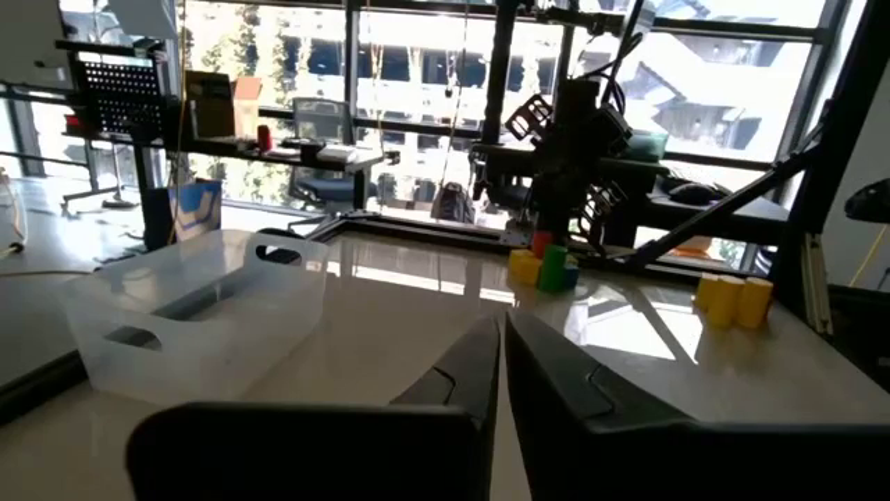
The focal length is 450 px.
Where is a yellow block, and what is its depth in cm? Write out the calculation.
Pixel: (755, 297)
Edges: (747, 327), (760, 279)
Size in pixels = √((760 − 747)² + (327 − 279)²) = 50 px
True size ≈ 6.6 cm
Depth = focal length × true size ÷ size in pixels = 450 × 6.6 ÷ 50 = 59.4 cm
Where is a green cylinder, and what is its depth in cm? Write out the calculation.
Pixel: (551, 280)
Edges: (549, 292), (557, 245)
Size in pixels = √((557 − 549)² + (292 − 245)²) = 48 px
True size ≈ 6.7 cm
Depth = focal length × true size ÷ size in pixels = 450 × 6.7 ÷ 48 = 62.8 cm
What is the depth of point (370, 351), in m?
0.444
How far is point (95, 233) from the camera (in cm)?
302.5
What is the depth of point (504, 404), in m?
0.385
